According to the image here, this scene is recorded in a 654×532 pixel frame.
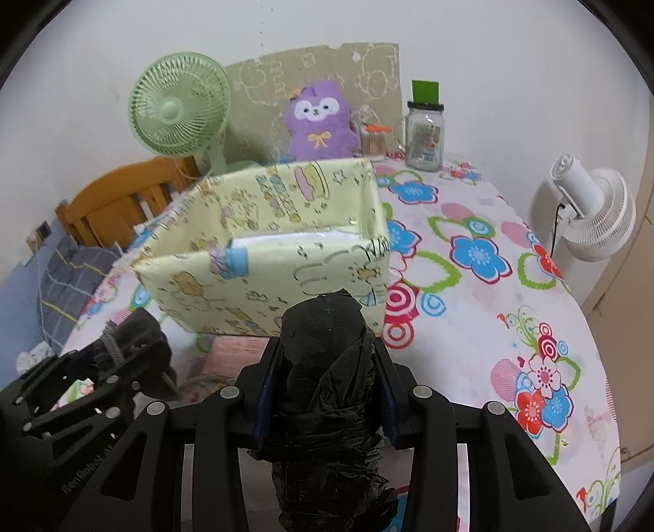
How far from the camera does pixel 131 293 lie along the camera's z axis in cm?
28.9

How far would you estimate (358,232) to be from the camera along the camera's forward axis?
0.943 feet

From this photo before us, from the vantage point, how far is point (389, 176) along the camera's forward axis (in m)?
0.432

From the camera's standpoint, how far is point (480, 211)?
1.059 feet

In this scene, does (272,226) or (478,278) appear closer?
(478,278)

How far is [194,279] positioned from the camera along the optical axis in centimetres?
15.7

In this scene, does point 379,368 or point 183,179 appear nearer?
point 379,368

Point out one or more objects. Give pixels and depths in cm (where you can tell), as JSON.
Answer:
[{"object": "white fan", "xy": [593, 209]}, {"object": "flowered cloth", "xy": [470, 287], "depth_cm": 22.6}]

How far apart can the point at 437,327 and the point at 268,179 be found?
228 millimetres

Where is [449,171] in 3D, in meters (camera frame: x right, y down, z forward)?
(0.255, -0.222, 0.437)

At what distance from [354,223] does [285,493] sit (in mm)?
266

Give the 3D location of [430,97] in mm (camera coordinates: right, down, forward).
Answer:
(191, -331, 339)

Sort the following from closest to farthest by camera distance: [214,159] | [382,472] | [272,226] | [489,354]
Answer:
[382,472], [489,354], [272,226], [214,159]

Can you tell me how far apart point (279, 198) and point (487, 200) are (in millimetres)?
336

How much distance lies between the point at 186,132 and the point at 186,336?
0.358m

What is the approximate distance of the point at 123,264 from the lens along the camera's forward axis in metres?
0.350

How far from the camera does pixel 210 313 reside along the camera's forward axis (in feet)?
0.616

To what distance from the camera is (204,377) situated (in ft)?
0.629
